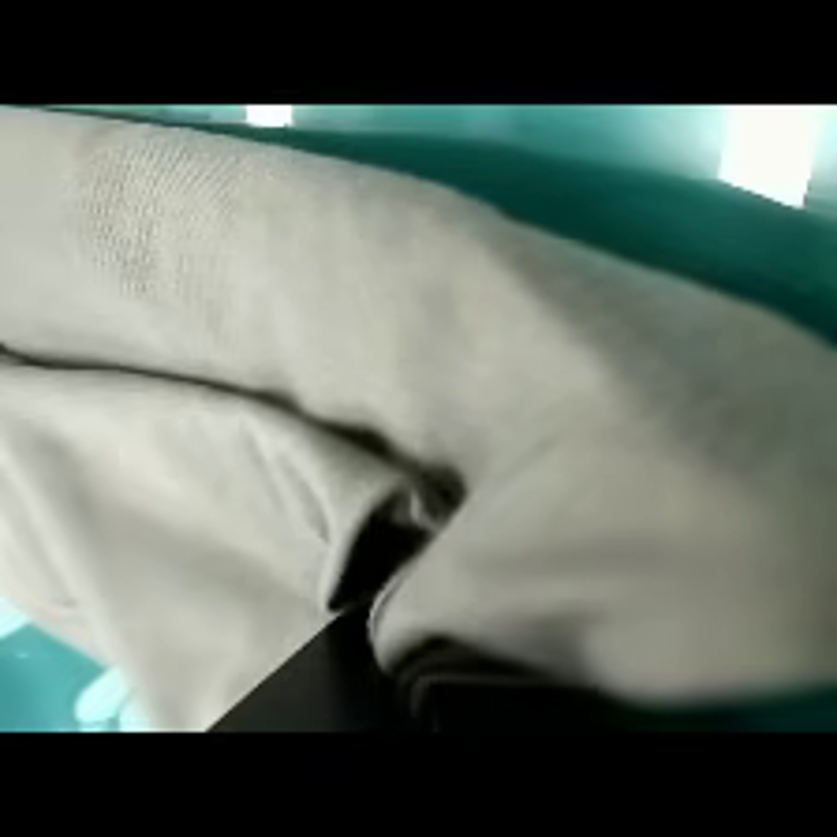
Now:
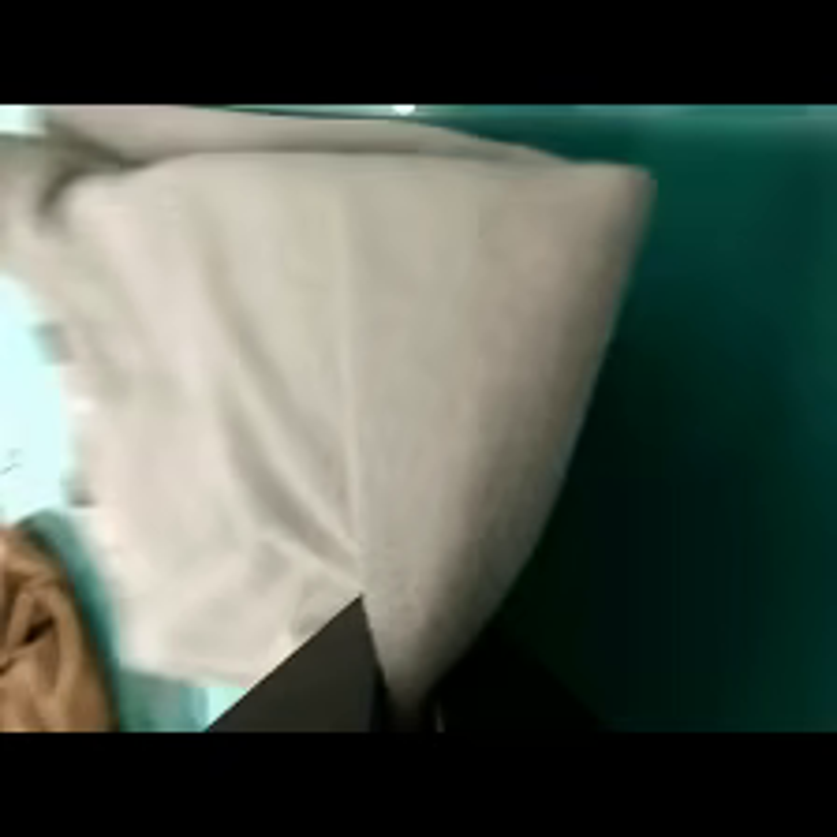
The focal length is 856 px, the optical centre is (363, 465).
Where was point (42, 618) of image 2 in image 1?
out of view
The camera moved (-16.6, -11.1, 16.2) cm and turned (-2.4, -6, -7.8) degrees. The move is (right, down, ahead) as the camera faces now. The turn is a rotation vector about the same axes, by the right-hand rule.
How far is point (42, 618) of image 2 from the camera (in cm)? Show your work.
Same point in image 1: out of view, so can't triangulate
Depth ≈ 59.5 cm
